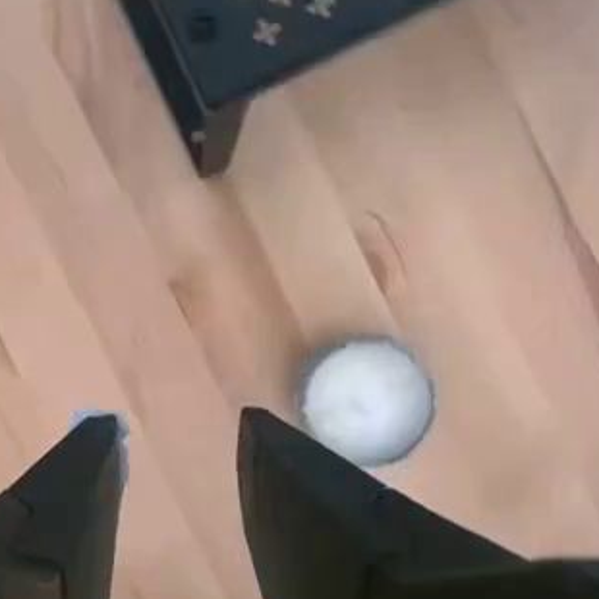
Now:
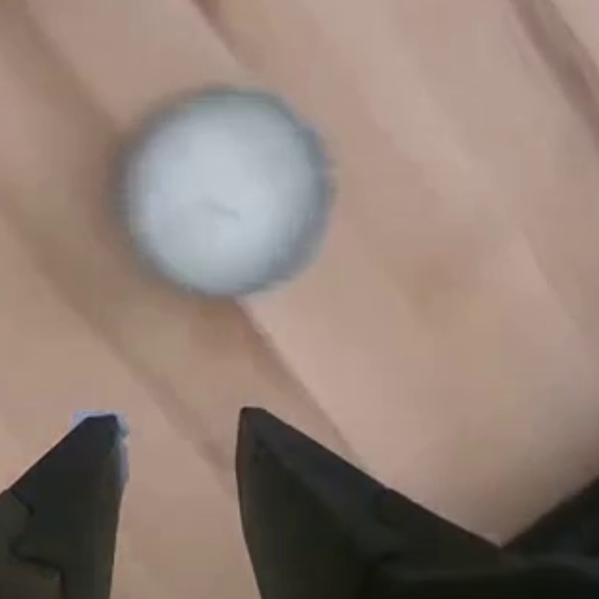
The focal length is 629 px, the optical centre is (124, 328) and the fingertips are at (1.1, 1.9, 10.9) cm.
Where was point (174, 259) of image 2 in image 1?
[323, 433]
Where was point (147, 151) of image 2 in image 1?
[323, 367]
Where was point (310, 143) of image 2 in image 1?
[428, 384]
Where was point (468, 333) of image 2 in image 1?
[529, 536]
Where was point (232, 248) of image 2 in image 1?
[361, 435]
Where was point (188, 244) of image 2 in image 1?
[333, 426]
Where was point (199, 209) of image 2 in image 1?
[346, 405]
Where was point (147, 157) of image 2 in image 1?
[322, 370]
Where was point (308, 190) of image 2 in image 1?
[420, 412]
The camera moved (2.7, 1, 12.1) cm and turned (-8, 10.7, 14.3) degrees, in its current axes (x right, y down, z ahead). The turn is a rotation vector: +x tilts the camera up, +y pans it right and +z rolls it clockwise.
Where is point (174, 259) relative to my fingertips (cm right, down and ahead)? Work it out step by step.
Same point in image 1: (323, 433)
Lens distortion: small
With the camera's turn undone = (323, 433) rotated by (8, -10.7, -14.3) degrees = (207, 307)
Parallax in y = 307 - 259 = 48 px
Pixels from centre = 307 - 328 = -21 px
Depth = (focal length * move down - pixels from centre * move ahead) / parallax = (629 * 1 - (-21) * 12.1) / 48 = (629 - (-254.1)) / 48 = 883.1 / 48 = 18.4 cm
Right of the camera = (x - centre x) * depth / focal length = (174 - 124) * 18.4 / 629 = 1.5 cm
Down from the camera = (y - centre y) * depth / focal length = (259 - 328) * 18.4 / 629 = -2.0 cm
From the fingertips = (right, down, depth) - fingertips = (1.5, -2.0, 18.4) - (1.1, 1.9, 10.9) = (0.4, -3.9, 7.5) cm
If I closed now, would that point be between the fingertips? no
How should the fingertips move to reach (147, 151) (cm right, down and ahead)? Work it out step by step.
Same point in image 1: (323, 367)
Lens distortion: small
With the camera's turn undone = (323, 367) rotated by (8, -10.7, -14.3) degrees = (194, 245)
Parallax in y = 245 - 151 = 94 px
Pixels from centre = 245 - 328 = -83 px
Depth = (focal length * move down - pixels from centre * move ahead) / parallax = (629 * 1 - (-83) * 12.1) / 94 = (629 - (-1004.3)) / 94 = 1633.3 / 94 = 17.4 cm
Right of the camera = (x - centre x) * depth / focal length = (147 - 124) * 17.4 / 629 = 0.6 cm
Down from the camera = (y - centre y) * depth / focal length = (151 - 328) * 17.4 / 629 = -4.9 cm
From the fingertips = (right, down, depth) - fingertips = (0.6, -4.9, 17.4) - (1.1, 1.9, 10.9) = (-0.5, -6.8, 6.5) cm
If I closed now, would that point be between the fingertips? no
